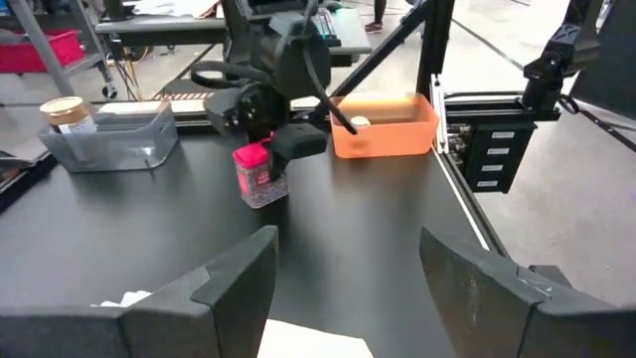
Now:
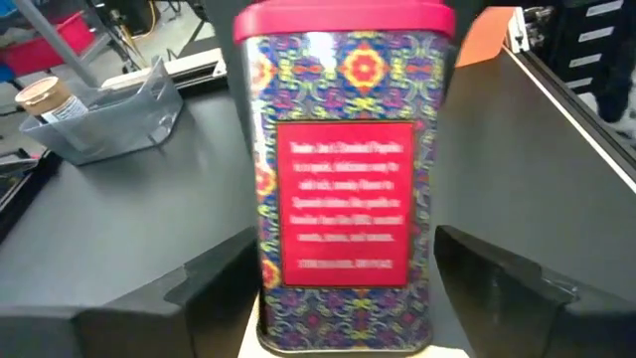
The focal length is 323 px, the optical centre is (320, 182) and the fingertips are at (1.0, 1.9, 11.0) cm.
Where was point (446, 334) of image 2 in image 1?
[345, 326]
